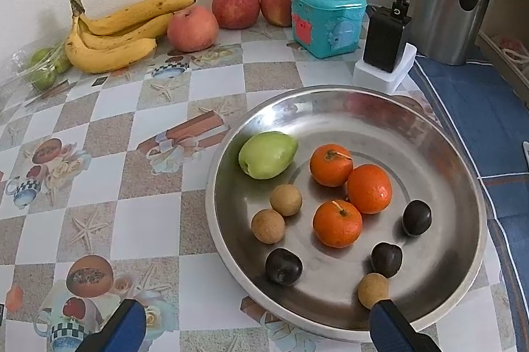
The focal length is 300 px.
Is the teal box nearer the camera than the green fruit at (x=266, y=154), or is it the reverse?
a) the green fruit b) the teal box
a
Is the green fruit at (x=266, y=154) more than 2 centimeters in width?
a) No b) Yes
b
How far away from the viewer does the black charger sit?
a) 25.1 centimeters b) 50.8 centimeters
a
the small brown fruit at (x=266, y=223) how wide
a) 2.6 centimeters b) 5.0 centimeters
a
